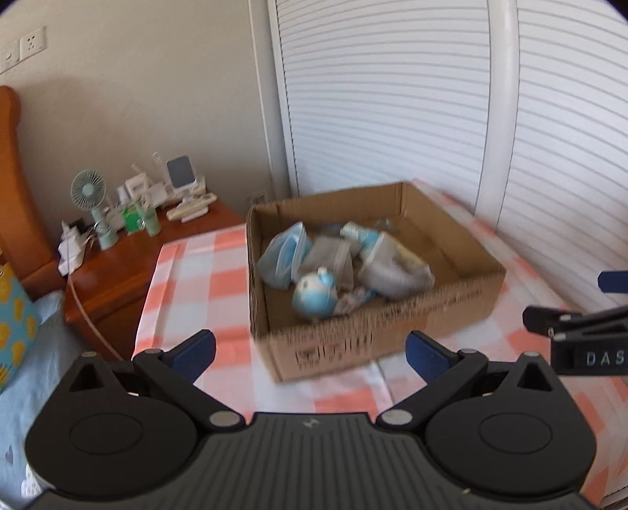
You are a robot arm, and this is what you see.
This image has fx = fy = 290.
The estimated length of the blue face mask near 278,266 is 7.9 cm.
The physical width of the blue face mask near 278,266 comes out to 4.4 cm.
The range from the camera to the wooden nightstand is 51.0 cm.
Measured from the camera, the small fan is 55.0 cm away.
